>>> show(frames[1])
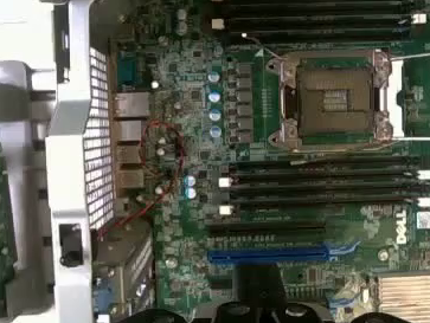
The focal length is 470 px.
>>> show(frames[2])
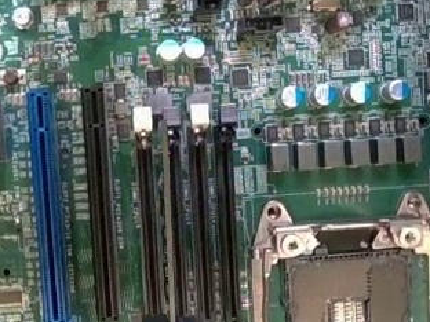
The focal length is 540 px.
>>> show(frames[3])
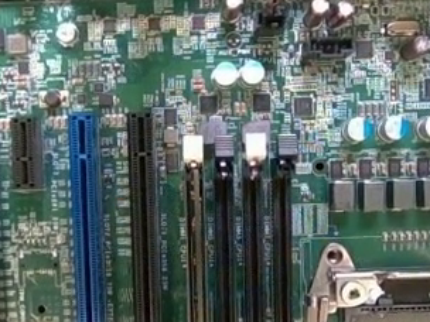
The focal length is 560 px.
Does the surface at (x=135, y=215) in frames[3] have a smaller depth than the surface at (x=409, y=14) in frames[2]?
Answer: yes
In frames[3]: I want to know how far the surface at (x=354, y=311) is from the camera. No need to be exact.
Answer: around 202 mm
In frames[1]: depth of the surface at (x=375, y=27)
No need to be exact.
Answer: around 350 mm
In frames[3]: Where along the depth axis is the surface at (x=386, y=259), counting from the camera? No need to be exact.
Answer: around 205 mm
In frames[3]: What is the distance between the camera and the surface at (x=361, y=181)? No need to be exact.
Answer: around 203 mm
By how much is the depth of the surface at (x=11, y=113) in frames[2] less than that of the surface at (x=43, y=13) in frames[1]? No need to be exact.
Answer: 174 mm
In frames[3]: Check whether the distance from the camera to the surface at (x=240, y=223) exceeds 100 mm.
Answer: yes
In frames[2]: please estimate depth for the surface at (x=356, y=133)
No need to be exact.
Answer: around 227 mm
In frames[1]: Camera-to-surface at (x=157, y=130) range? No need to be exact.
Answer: around 360 mm
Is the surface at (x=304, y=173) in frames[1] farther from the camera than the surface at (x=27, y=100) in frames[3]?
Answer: yes
